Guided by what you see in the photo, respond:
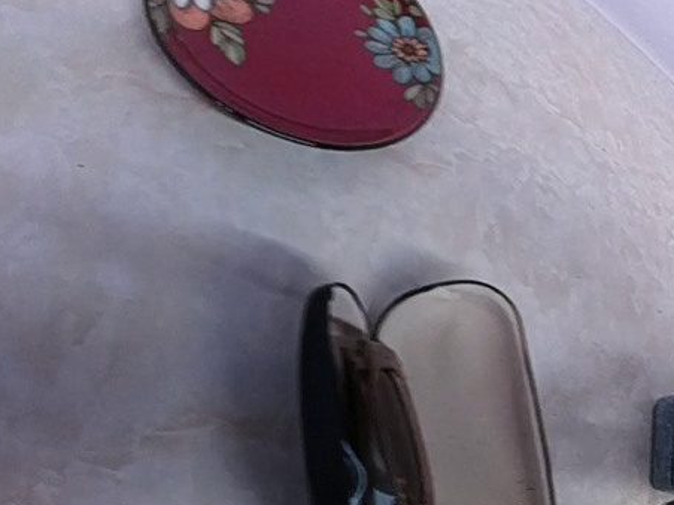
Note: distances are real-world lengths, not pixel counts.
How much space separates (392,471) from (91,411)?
102 millimetres

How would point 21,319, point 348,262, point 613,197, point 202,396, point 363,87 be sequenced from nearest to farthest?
1. point 21,319
2. point 202,396
3. point 348,262
4. point 363,87
5. point 613,197

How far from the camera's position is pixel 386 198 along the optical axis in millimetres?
245

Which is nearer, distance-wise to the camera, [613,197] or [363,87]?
[363,87]

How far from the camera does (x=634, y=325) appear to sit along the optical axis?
318 millimetres

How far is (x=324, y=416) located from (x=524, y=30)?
1.148 ft

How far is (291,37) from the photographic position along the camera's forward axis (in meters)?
0.241

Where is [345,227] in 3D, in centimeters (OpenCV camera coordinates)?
(0.4, -1.1, 22.9)

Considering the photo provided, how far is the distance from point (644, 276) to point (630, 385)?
0.304 ft

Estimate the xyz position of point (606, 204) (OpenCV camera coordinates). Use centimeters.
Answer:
(19.3, -3.7, 34.5)

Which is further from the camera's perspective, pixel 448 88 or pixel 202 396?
pixel 448 88

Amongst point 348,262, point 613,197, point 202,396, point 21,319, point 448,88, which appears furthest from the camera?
point 613,197

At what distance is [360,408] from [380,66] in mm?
180

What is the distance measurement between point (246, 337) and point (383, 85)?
0.473 feet

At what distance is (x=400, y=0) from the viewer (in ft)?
0.918

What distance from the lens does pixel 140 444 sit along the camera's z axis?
6.32 inches

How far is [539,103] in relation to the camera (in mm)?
344

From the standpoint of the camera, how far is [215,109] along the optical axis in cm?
21.7

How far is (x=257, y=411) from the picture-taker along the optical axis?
7.24 inches

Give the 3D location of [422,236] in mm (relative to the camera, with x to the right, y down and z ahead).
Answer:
(41, -8, 248)

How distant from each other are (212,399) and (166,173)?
0.088m

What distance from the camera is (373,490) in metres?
0.151

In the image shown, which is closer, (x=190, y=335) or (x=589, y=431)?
(x=190, y=335)
